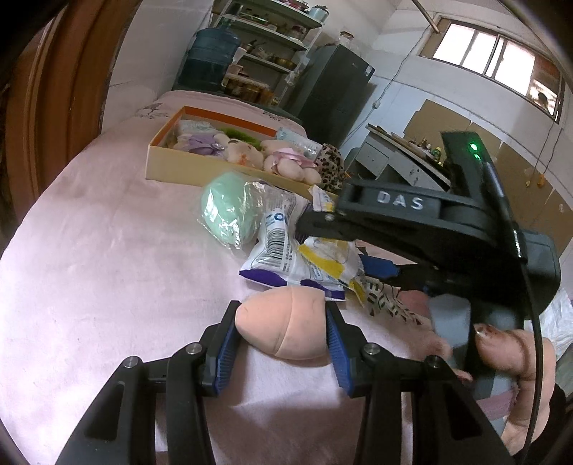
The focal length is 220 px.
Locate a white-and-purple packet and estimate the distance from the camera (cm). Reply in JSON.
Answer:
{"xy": [276, 250], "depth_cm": 14.3}

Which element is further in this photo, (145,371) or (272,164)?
(272,164)

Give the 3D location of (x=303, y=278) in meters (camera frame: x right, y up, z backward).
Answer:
(0.013, -0.019, -0.146)

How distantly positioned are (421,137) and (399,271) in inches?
80.92

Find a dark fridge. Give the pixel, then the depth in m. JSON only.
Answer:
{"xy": [333, 93], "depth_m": 1.884}

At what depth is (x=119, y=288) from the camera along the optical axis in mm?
93

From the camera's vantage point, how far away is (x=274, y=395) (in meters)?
0.092

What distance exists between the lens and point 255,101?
1061 millimetres

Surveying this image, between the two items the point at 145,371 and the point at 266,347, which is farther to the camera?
the point at 266,347

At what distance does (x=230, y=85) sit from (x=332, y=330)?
4.437 ft

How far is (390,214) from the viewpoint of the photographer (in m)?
0.085

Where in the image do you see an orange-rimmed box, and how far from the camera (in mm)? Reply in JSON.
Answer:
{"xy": [172, 168], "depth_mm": 169}

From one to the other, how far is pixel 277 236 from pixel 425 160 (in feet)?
4.462

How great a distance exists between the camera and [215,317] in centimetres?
11.1

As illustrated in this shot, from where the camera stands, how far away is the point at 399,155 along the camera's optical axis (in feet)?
4.083

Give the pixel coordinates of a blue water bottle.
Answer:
(211, 57)

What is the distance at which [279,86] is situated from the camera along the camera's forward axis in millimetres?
1957

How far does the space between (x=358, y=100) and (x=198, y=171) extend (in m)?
2.648

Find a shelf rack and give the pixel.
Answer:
[272,47]

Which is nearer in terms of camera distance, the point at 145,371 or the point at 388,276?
the point at 145,371

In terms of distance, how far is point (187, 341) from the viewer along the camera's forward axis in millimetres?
94

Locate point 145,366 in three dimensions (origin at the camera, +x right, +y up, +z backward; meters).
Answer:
(-0.053, -0.044, -0.063)

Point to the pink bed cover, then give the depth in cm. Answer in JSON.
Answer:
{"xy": [107, 286], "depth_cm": 9.0}
